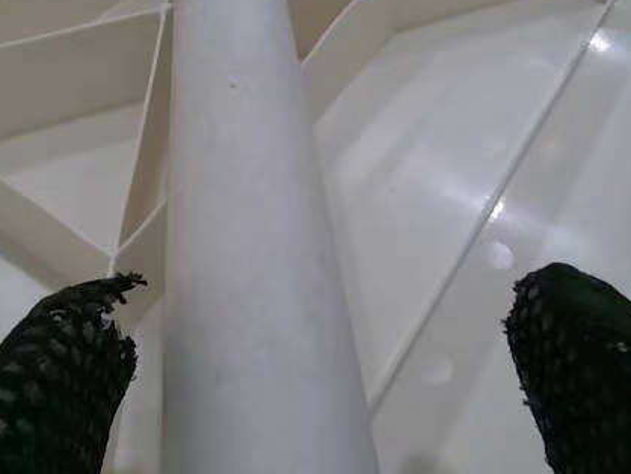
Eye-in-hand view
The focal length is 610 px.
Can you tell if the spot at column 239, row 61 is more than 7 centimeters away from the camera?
Yes
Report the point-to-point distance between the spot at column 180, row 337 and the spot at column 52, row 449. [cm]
I get 4.7 centimeters.
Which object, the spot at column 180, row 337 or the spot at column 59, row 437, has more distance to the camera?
The spot at column 180, row 337 is farther.
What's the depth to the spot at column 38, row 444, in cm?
Estimated at 6.3 centimeters.
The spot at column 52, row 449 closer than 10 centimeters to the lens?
Yes
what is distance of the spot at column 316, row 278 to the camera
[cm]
12.1 centimeters, roughly.
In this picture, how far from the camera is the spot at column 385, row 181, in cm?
Somewhere near 19.9 centimeters.
